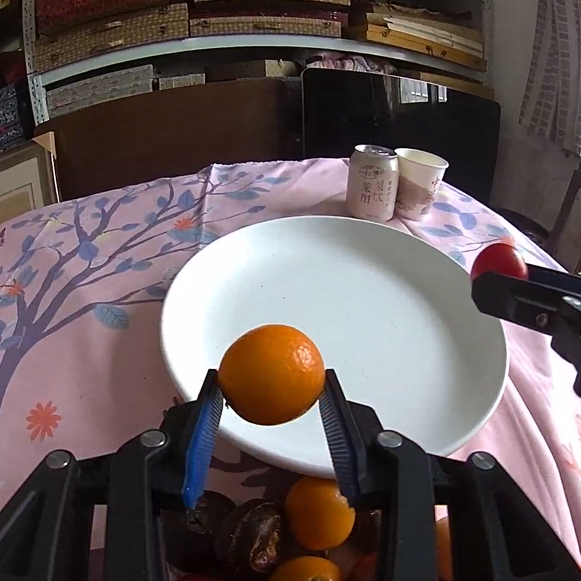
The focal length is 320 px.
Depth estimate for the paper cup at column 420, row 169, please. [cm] Around 33.8 centimetres.
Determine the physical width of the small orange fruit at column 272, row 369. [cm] About 3.6 centimetres, judging by the image.
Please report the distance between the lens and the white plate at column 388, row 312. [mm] Close to 254 millimetres.
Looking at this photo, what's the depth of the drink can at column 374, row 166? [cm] 33.9 centimetres.
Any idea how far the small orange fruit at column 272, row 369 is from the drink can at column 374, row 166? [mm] About 321 millimetres apart.
